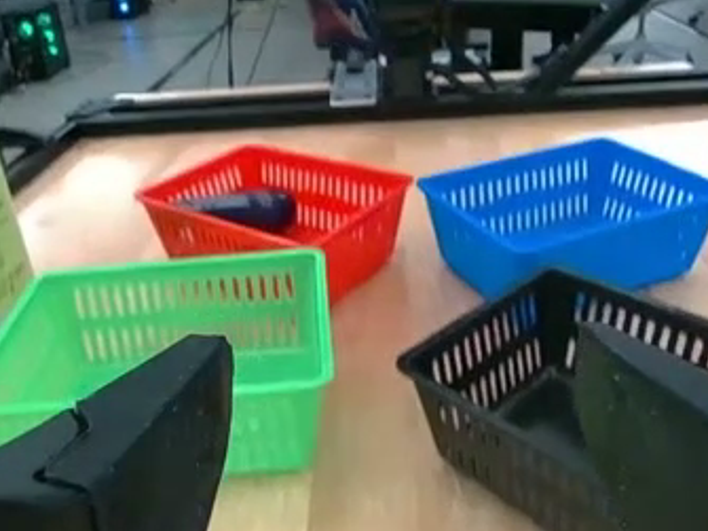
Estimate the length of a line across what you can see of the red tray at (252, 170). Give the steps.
True size ~ 16.8 cm
Edges: (165, 182), (393, 245)
Apparent size = sqrt((393 - 165)**2 + (245 - 182)**2) = 237 px
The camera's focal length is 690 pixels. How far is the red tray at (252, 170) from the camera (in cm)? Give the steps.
Depth = focal length * true size / apparent size = 690 * 16.8 / 237 = 48.9 cm
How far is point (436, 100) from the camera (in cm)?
78.0
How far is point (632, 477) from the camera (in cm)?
8.7
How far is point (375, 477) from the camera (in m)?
0.303
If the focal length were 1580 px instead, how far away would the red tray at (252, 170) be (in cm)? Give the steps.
Depth = focal length * true size / apparent size = 1580 * 16.8 / 237 = 112.0 cm
